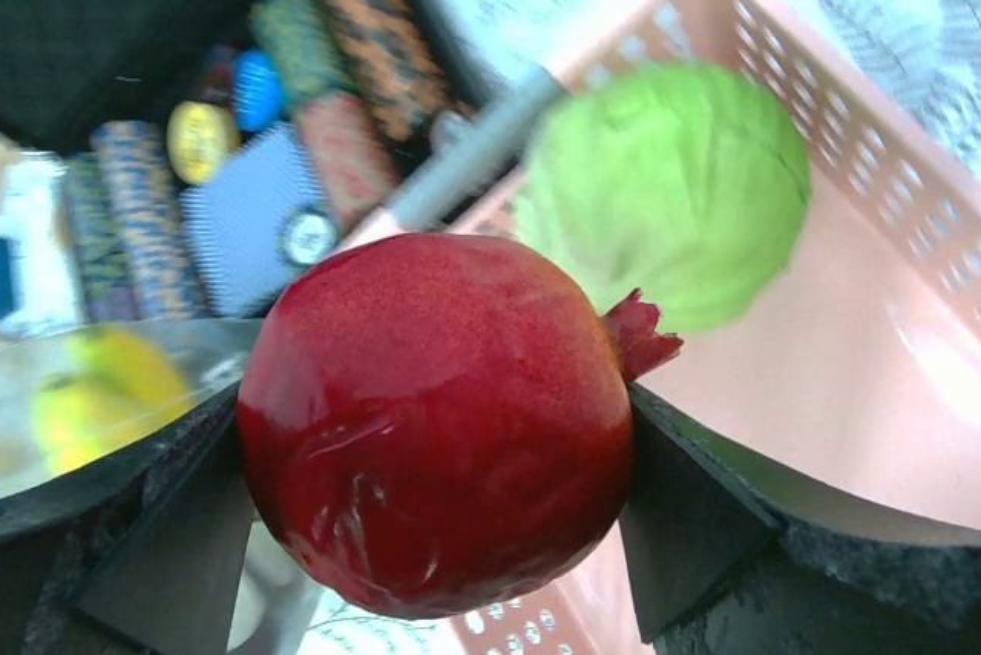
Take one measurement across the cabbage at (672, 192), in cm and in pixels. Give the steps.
Actual size ≈ 9.5 cm
Opposite edges: (527, 152), (800, 229)
Size in the image = √((800 − 527)² + (229 − 152)²) = 284 px
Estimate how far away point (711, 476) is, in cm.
8.9
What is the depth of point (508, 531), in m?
0.098
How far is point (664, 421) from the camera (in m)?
0.112
